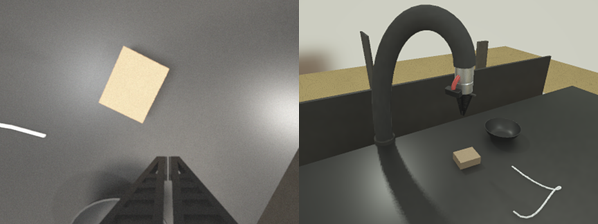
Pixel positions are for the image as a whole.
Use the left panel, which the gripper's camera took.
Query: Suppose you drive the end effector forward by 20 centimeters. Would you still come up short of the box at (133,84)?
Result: nope
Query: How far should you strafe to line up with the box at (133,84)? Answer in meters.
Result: left by 0.046 meters
